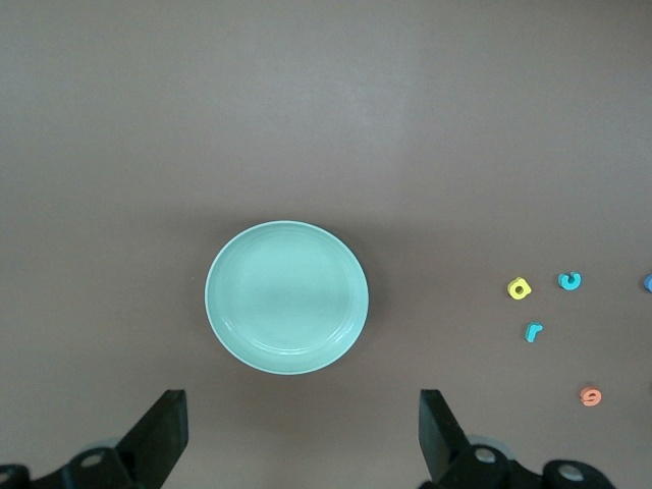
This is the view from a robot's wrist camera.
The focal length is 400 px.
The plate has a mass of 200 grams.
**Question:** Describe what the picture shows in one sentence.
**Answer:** A round teal plate lies on a plain surface with several small colourful letter-shaped pieces to its right and two black gripper fingers at the bottom edge.

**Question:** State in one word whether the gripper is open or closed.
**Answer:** Open

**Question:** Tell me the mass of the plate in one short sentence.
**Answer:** The plate has a mass of 200 grams.

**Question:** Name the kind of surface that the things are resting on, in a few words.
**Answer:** A plain grey-brown surface

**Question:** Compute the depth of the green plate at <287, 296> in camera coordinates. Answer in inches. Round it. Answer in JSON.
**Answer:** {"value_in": 20}

